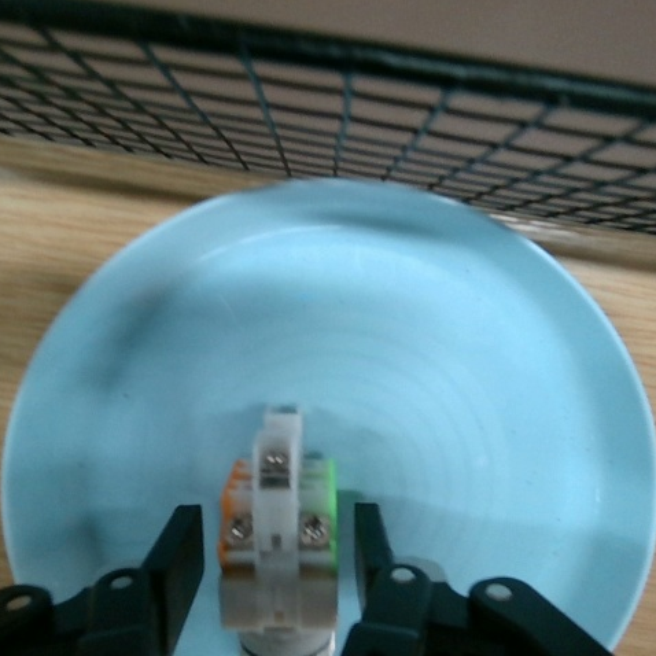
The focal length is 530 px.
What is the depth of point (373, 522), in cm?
14.5
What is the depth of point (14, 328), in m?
0.162
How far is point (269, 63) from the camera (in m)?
0.078
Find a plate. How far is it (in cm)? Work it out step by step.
Position in the image: (467, 387)
Edge pixels: (10, 422), (648, 409)
Apparent span = √((648 − 10)² + (422 − 409)²) = 638 px
Real span ≈ 18.0 cm
Distance from the camera = focal length × real span / apparent span = 530 × 18.0 / 638 = 15.0 cm
